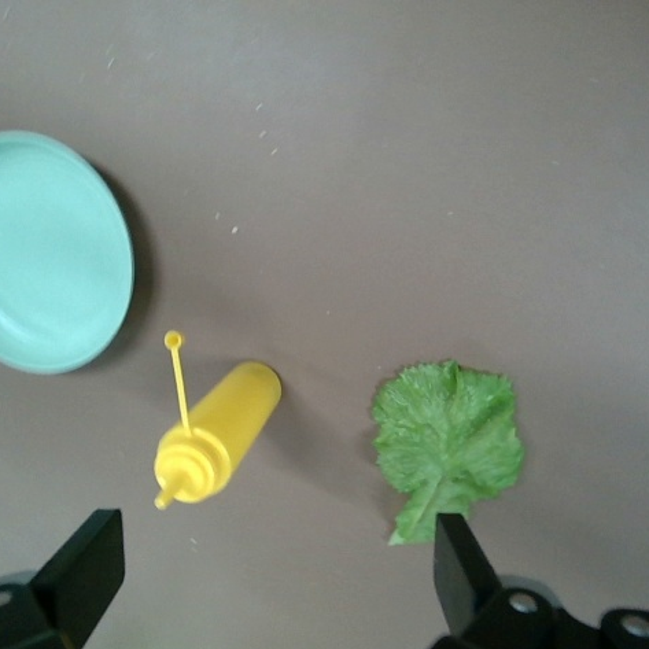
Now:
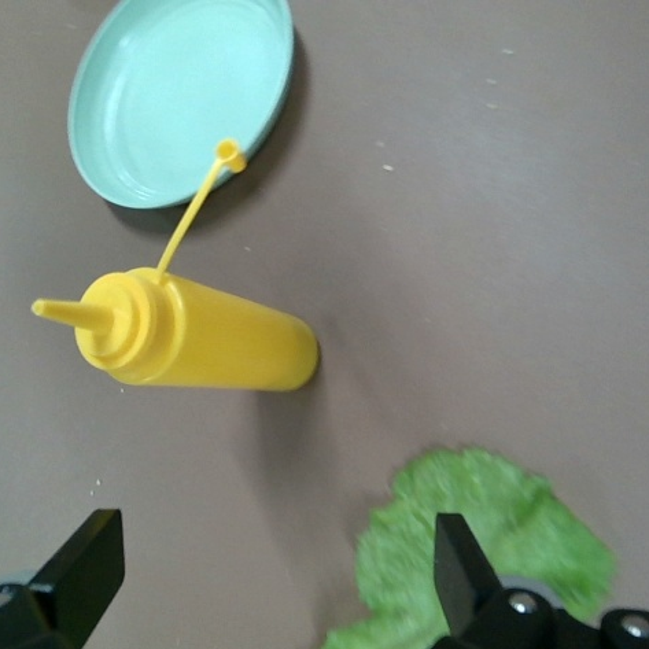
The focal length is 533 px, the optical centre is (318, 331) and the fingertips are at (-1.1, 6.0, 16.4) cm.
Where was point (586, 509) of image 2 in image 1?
[480, 361]
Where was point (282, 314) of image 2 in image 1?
[241, 371]
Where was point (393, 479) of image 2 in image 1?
[371, 415]
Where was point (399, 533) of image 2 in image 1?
[395, 441]
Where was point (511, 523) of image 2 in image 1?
[448, 396]
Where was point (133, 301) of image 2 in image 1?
[191, 457]
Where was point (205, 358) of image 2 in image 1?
[238, 445]
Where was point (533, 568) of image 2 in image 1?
[473, 414]
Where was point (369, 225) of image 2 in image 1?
[250, 274]
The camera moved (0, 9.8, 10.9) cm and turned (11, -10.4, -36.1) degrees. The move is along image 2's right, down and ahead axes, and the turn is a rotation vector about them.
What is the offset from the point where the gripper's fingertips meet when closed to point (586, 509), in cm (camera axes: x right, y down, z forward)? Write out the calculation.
In image 1: (480, 361)
Lens distortion: small
Corrected for the turn = (480, 361) rotated by (-11, 10.4, 36.1) degrees = (508, 599)
Shift in y = 599 - 509 = 90 px
Pixels from centre = 599 - 331 = 268 px
Depth = (focal length * move down - pixels from centre * move ahead) / shift = (533 * 9.8 - 268 * 10.9) / 90 = (5223.4 - 2921.2) / 90 = 2302.2 / 90 = 25.6 cm
Right of the camera: about 13.0 cm
Down from the camera: about 8.7 cm
From the fingertips = (right, down, depth) - fingertips = (13.0, 8.7, 25.6) - (-1.1, 6.0, 16.4) = (14.1, 2.7, 9.2) cm
Is that point where the fingertips would close? no
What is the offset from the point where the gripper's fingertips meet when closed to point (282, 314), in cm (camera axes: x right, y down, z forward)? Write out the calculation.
In image 1: (241, 371)
Lens distortion: small
Corrected for the turn = (241, 371) rotated by (-11, 10.4, 36.1) degrees = (291, 444)
Shift in y = 444 - 314 = 130 px
Pixels from centre = 444 - 331 = 113 px
Depth = (focal length * move down - pixels from centre * move ahead) / shift = (533 * 9.8 - 113 * 10.9) / 130 = (5223.4 - 1231.7) / 130 = 3991.7 / 130 = 30.7 cm
Right of the camera = (x - centre x) * depth / focal length = (282 - 318) * 30.7 / 533 = -2.1 cm
Down from the camera = (y - centre y) * depth / focal length = (314 - 331) * 30.7 / 533 = -1.0 cm
From the fingertips = (right, down, depth) - fingertips = (-2.1, -1.0, 30.7) - (-1.1, 6.0, 16.4) = (-1.0, -7.0, 14.3) cm
Is that point where the fingertips would close? no
